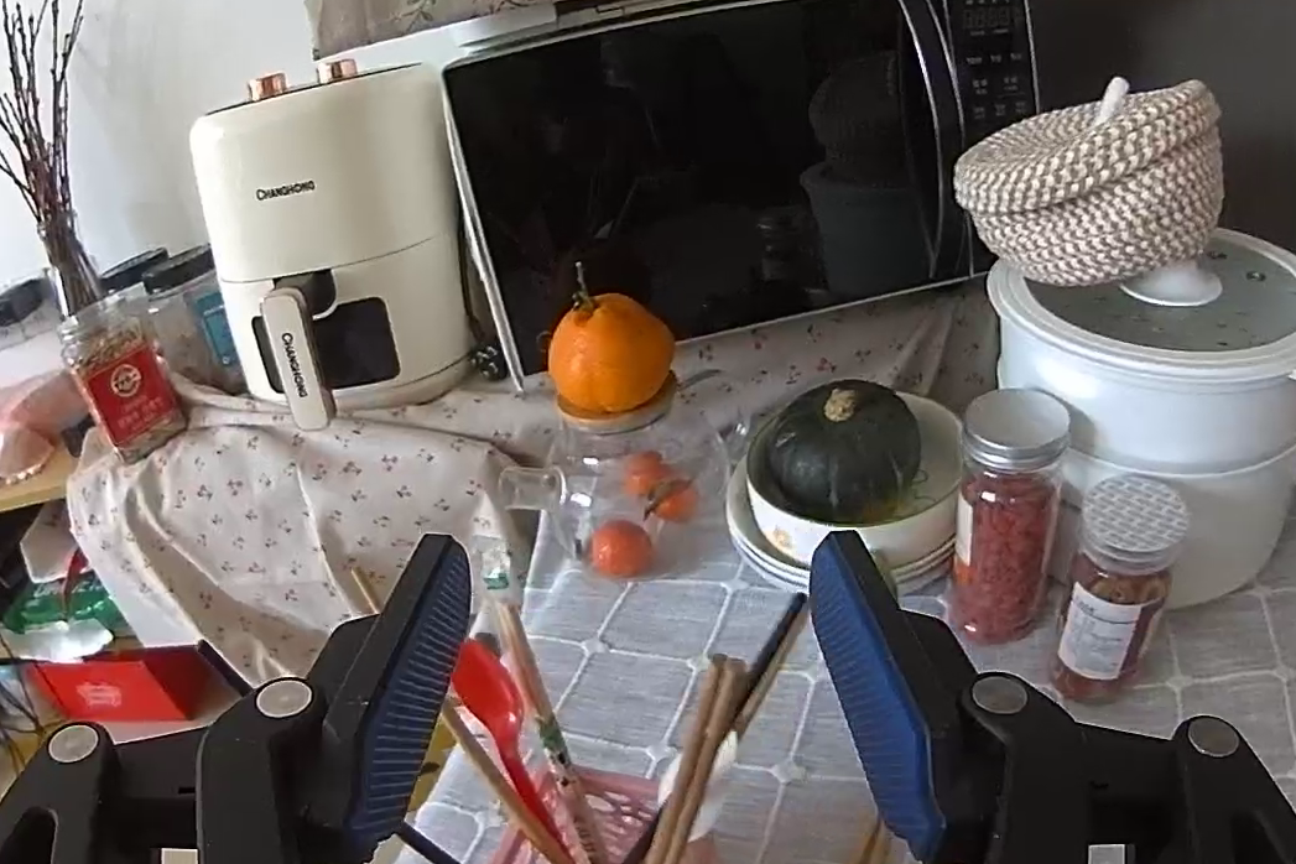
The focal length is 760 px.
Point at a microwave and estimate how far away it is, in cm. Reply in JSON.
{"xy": [724, 156], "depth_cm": 52.8}
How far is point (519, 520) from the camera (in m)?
0.61
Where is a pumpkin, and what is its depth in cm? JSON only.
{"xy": [841, 453], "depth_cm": 44.5}
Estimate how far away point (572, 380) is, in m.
0.47
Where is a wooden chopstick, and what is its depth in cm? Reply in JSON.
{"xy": [869, 844], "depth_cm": 30.0}
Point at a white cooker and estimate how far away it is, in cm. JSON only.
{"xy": [1192, 374], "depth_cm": 29.4}
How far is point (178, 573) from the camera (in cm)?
60.1
